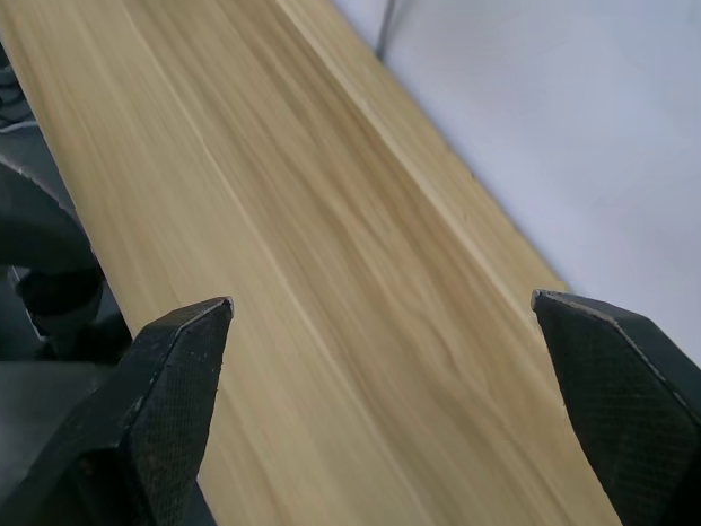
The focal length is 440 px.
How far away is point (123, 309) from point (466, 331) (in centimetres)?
22.8

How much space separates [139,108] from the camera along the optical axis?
0.338 metres

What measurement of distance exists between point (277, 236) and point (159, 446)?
0.255 meters

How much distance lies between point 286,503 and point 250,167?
22.9cm

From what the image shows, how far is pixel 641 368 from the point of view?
6.7cm

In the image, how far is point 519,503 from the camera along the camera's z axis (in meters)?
0.271

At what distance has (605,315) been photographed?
0.258ft

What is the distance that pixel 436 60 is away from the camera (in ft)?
1.291

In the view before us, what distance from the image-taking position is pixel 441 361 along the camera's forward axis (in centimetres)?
30.1

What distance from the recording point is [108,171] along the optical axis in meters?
0.309

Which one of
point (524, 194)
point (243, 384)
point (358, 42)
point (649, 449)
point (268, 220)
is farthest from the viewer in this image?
point (358, 42)

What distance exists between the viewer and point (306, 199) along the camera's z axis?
0.335 m

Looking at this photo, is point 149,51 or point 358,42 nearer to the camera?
point 149,51

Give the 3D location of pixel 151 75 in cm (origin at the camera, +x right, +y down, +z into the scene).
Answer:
(-16.2, -15.3, 35.6)

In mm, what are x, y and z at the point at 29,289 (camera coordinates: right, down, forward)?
(-389, 32, 528)

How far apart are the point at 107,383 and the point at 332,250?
0.259 metres

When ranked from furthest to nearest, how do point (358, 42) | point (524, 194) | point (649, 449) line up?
point (358, 42), point (524, 194), point (649, 449)

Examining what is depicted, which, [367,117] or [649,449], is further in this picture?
[367,117]

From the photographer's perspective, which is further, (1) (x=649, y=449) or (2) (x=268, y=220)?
(2) (x=268, y=220)

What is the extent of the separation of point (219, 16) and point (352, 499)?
1.365 feet

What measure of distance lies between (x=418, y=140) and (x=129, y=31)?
0.873 feet

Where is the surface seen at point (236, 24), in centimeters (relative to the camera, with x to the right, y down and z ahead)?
(-10.6, -22.2, 40.8)

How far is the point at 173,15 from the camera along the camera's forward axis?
394 millimetres
